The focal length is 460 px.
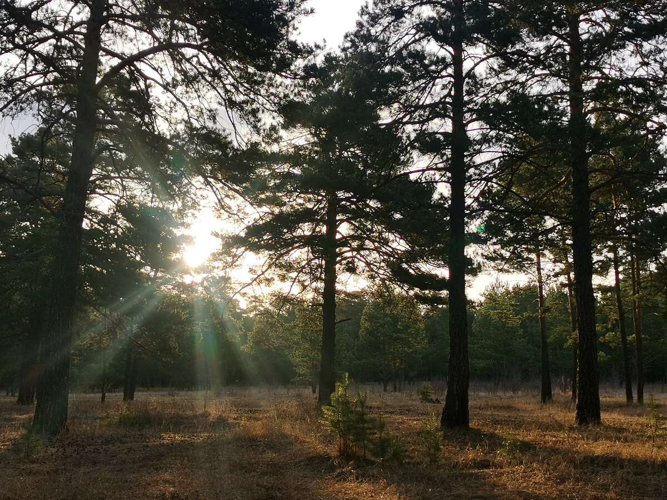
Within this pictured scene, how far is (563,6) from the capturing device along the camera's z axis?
9.63 metres

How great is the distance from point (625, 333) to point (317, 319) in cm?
1421

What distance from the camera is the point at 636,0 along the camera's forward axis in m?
9.41

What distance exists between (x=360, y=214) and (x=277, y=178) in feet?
9.29

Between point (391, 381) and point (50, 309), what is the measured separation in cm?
5643

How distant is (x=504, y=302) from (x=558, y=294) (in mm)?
2991

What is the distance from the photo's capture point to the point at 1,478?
6.02m

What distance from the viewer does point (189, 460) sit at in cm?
741

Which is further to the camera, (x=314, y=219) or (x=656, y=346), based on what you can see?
(x=656, y=346)

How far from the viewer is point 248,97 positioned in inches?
393

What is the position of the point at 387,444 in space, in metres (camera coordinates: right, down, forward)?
(0.80, 2.92, 6.94)

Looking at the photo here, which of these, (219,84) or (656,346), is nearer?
(219,84)

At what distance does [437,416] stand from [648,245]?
22.7 ft

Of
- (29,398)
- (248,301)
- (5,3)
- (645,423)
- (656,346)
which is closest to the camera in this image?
(5,3)

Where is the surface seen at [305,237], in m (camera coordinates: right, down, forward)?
(-0.88, -0.40, 14.73)

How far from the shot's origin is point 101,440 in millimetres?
9531

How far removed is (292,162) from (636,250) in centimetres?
987

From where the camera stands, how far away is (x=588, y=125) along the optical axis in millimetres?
9406

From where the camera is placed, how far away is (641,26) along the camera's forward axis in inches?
355

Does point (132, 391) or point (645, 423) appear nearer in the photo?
point (645, 423)

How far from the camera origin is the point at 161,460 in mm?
7520

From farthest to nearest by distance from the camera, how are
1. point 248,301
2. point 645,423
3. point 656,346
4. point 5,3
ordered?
point 656,346 → point 248,301 → point 645,423 → point 5,3

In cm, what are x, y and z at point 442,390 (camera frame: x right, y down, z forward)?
(829, 1070, 3516)
